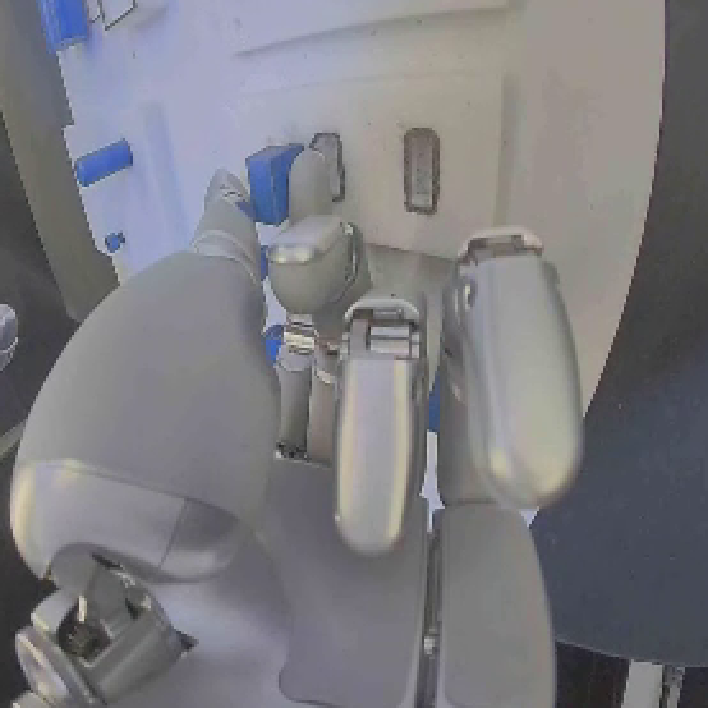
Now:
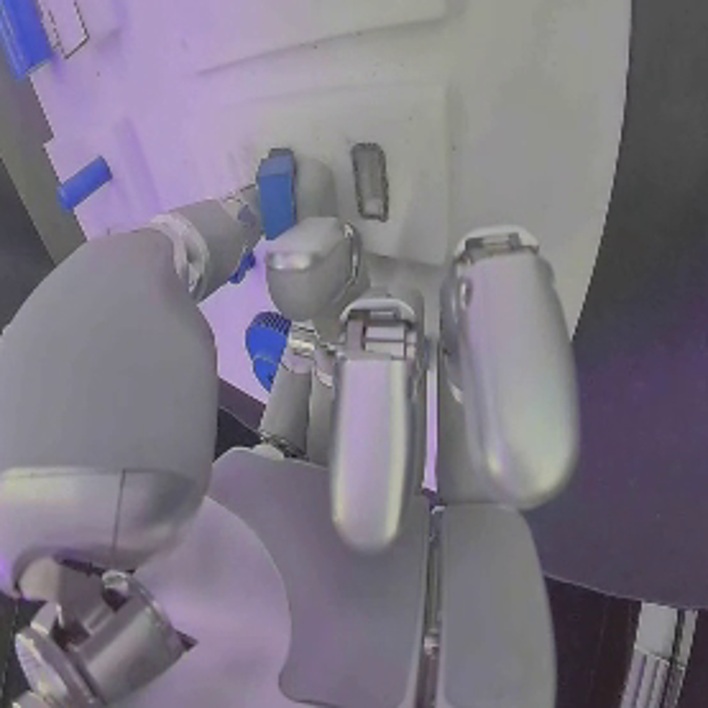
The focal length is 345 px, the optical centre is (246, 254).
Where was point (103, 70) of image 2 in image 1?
[140, 49]
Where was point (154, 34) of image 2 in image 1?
[204, 12]
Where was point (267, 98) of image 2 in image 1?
[316, 82]
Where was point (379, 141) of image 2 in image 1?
[435, 128]
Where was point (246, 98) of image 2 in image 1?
[294, 82]
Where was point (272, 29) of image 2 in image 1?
[334, 8]
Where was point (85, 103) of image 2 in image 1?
[114, 85]
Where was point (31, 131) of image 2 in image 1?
[50, 113]
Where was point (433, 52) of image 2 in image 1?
[490, 45]
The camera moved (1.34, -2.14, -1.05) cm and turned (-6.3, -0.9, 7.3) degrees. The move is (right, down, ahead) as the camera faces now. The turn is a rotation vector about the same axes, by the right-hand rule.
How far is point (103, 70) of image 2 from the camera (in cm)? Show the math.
In image 1: (140, 49)
Lens distortion: too large to triangulate
Estimated depth ≈ 19.5 cm
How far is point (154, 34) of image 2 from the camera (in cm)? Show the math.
In image 1: (204, 12)
Lens distortion: too large to triangulate
Estimated depth ≈ 15.0 cm
